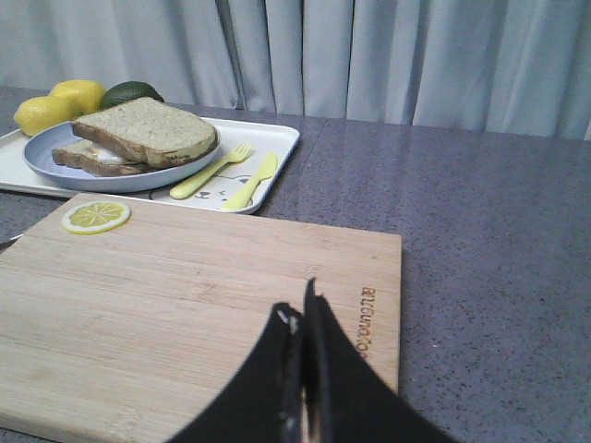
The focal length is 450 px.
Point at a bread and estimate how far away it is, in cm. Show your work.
Pixel: (152, 133)
Edges: (96, 112), (207, 153)
Size in pixels = sqrt((207 - 96)**2 + (153 - 112)**2) = 118 px
Physical size ~ 14.3 cm
Distance from the camera = focal length * physical size / size in pixels = 450 * 14.3 / 118 = 54.5 cm
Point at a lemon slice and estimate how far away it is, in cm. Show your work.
Pixel: (95, 217)
Edges: (63, 217), (128, 217)
Size in pixels = 128 - 63 = 65 px
Physical size ~ 5.9 cm
Distance from the camera = focal length * physical size / size in pixels = 450 * 5.9 / 65 = 40.8 cm
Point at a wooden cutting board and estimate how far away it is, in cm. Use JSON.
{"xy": [130, 322], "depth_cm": 31.5}
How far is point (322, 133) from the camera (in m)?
0.695
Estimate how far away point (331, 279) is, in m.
0.361
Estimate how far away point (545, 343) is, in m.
0.330
